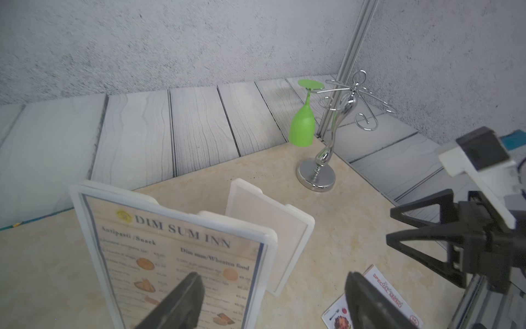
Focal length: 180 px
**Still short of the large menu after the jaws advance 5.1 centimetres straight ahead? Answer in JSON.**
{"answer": true}

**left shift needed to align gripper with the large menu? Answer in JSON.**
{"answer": true}

